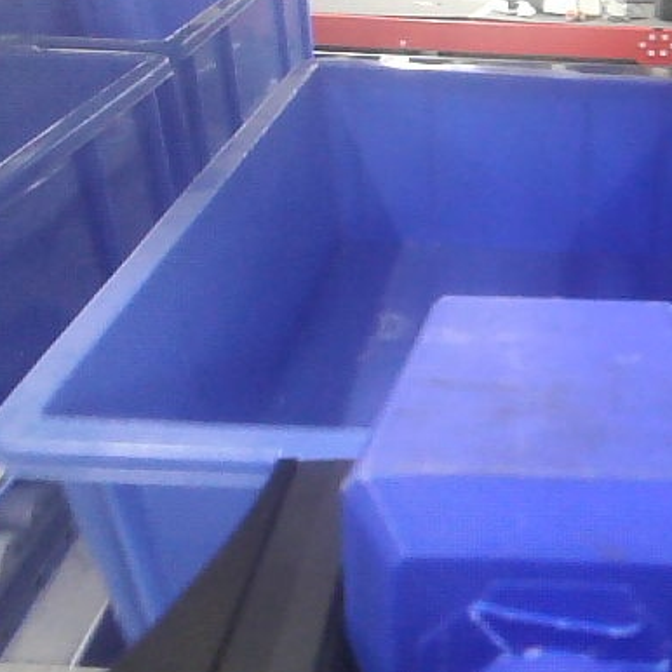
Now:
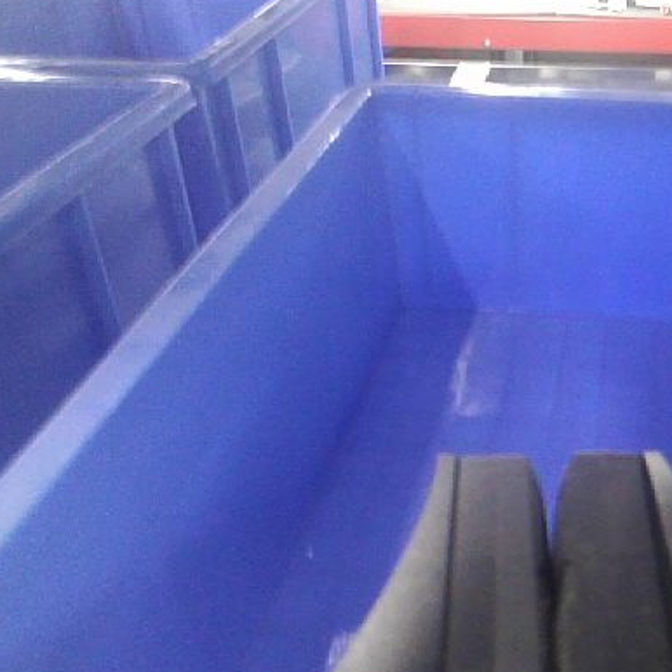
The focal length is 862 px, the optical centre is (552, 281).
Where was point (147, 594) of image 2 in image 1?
[182, 388]
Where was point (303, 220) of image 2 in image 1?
[272, 156]
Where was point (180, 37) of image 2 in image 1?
[127, 24]
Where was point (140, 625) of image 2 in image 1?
[179, 407]
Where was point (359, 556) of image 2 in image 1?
[317, 403]
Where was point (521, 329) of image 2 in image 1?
[437, 258]
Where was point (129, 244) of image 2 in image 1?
[124, 181]
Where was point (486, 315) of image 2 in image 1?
[409, 248]
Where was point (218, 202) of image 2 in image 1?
[185, 157]
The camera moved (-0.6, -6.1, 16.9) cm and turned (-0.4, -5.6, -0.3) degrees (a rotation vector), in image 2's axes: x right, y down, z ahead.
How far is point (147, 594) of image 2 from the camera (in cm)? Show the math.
Match in image 1: (182, 388)
Lens distortion: small
Without the rotation = (182, 388) rotated by (0.4, 5.6, 0.3) degrees = (278, 377)
Shift in y = 377 − 594 = -217 px
Pixels from centre = 377 − 281 = 96 px
Depth = (focal length × move down − pixels from centre × move ahead) ÷ shift = (862 × (-6.1) − 96 × 16.9) ÷ (-217) = (-5258.2 − 1622.4) ÷ (-217) = -6880.6 ÷ (-217) = 31.7 cm
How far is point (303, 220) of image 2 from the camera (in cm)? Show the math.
Match in image 1: (272, 156)
Lens distortion: small
Without the rotation = (272, 156) rotated by (0.4, 5.6, 0.3) degrees = (363, 152)
Shift in y = 152 − 220 = -68 px
Pixels from centre = 152 − 281 = -129 px
Depth = (focal length × move down − pixels from centre × move ahead) ÷ shift = (862 × (-6.1) − (-129) × 16.9) ÷ (-68) = (-5258.2 − (-2180.1)) ÷ (-68) = -3078.1 ÷ (-68) = 45.3 cm
